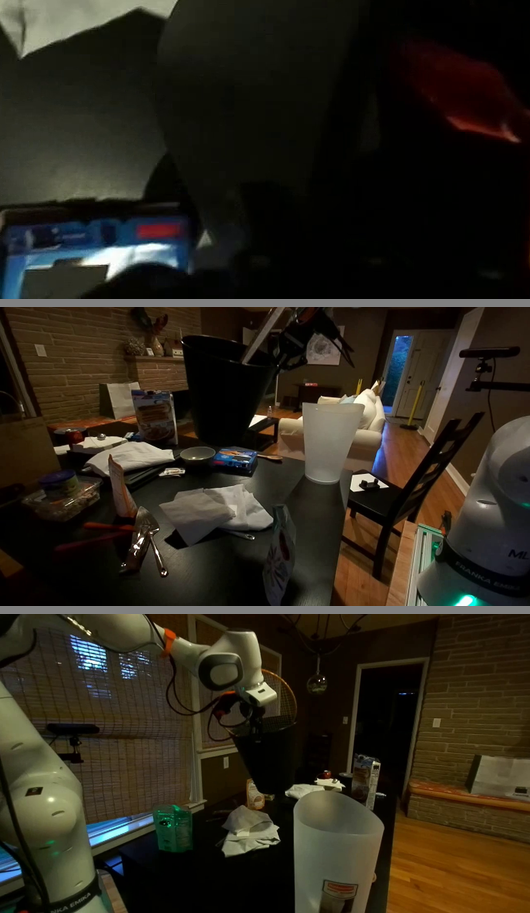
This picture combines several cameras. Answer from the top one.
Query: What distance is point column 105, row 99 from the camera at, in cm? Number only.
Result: 63.6
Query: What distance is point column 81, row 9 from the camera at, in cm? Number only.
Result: 56.1
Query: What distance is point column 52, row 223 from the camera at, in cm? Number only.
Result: 63.0
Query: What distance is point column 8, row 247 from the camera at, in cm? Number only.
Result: 60.4
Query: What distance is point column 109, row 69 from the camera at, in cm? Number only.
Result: 62.7
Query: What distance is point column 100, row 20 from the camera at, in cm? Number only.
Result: 58.0
